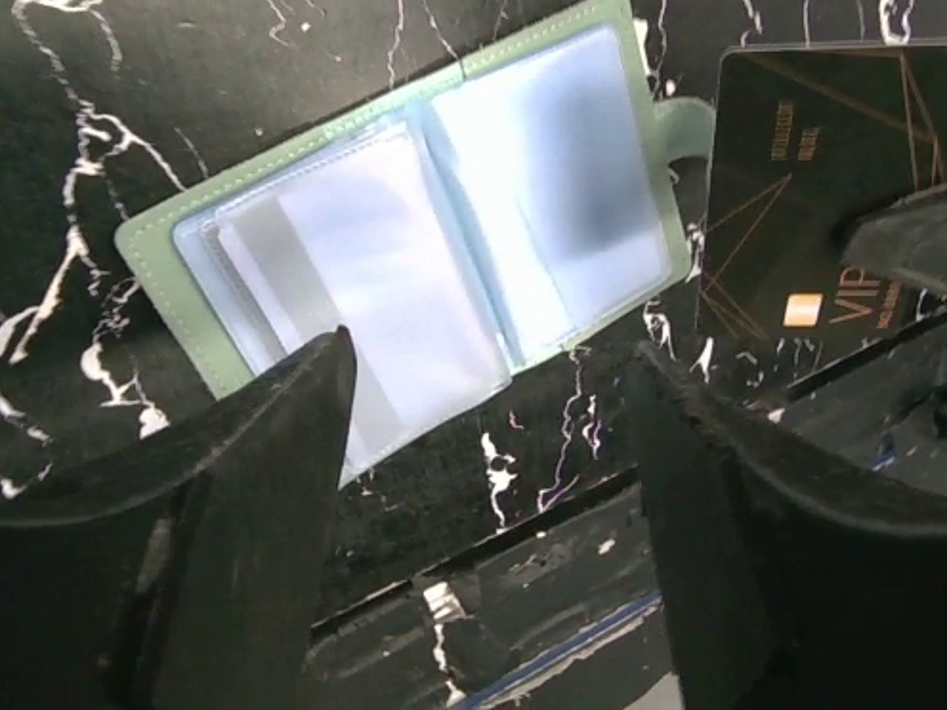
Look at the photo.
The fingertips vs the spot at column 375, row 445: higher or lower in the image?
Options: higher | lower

higher

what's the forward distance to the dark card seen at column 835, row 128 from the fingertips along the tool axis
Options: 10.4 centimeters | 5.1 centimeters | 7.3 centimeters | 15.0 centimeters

5.1 centimeters

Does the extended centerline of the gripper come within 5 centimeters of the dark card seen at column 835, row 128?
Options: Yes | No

No

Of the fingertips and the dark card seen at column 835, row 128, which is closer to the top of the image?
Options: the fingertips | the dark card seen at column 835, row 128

the dark card seen at column 835, row 128

